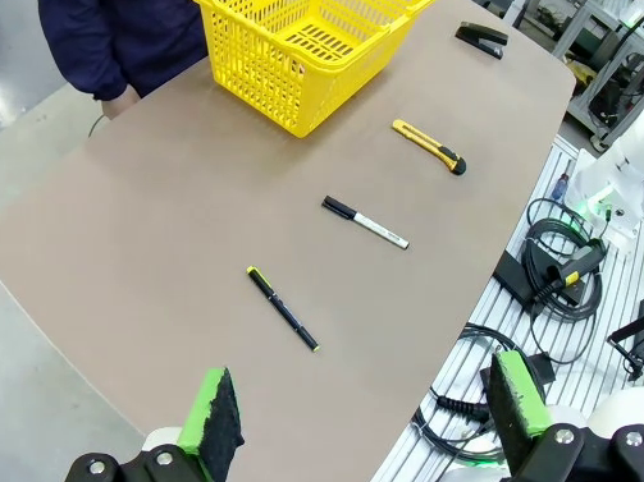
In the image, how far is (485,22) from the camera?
1.020 metres

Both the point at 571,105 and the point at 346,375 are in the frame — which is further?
the point at 571,105

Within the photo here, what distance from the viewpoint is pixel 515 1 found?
202.9cm

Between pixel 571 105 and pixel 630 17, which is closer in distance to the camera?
pixel 630 17

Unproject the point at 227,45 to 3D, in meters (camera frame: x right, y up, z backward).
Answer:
(-0.136, 0.279, -0.612)

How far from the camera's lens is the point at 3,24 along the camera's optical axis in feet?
6.161

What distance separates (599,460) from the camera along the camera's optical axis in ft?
0.275

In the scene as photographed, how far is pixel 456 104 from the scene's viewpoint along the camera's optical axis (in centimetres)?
83.2

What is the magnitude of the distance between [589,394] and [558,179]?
0.513 meters

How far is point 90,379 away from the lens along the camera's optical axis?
480mm

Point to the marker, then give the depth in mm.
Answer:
(365,223), 654 mm

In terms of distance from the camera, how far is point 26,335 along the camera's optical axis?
1236mm

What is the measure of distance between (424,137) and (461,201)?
0.128 metres

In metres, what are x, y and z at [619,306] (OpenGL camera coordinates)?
(0.662, -0.151, -0.881)

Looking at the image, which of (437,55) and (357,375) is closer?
(357,375)

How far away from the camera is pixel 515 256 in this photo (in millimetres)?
871

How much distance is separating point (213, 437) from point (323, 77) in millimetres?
511

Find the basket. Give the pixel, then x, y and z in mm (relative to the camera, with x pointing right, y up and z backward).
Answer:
(263, 70), at (-83, 236, -611)

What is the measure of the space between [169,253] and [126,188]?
0.121m

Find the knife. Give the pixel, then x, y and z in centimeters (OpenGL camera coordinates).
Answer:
[429, 147], at (17.9, 15.6, -74.8)
